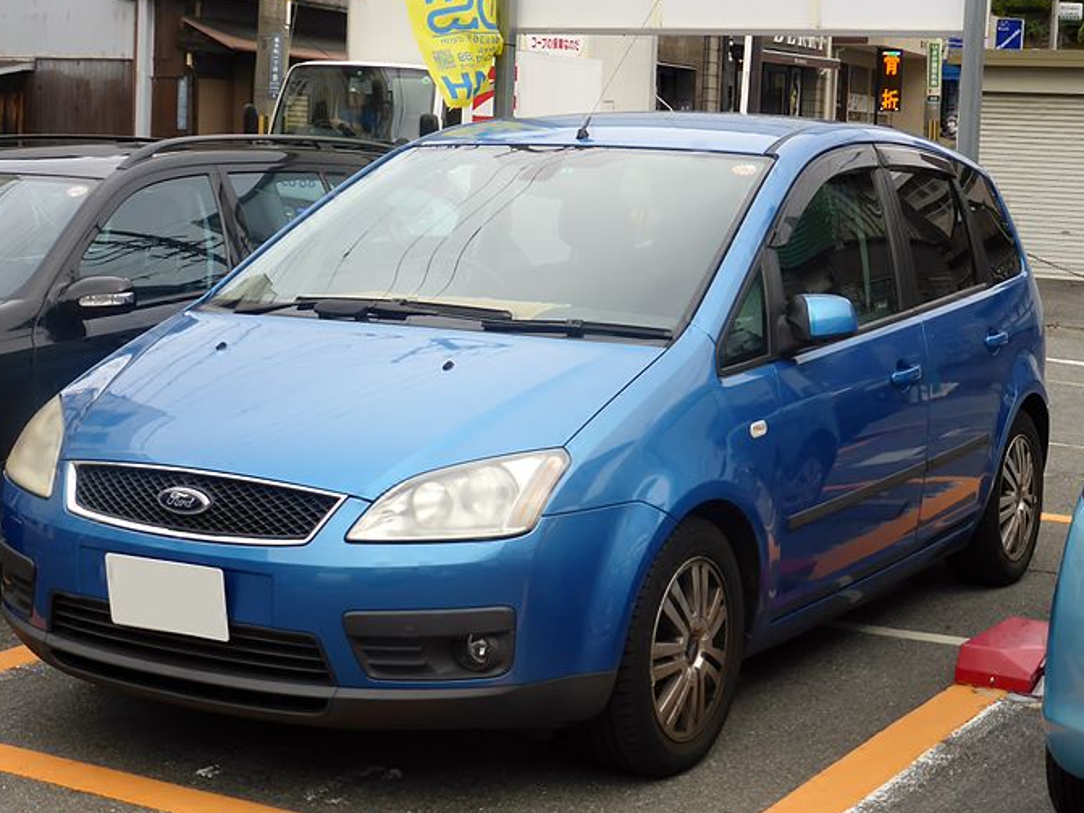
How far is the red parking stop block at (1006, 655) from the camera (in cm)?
559.4
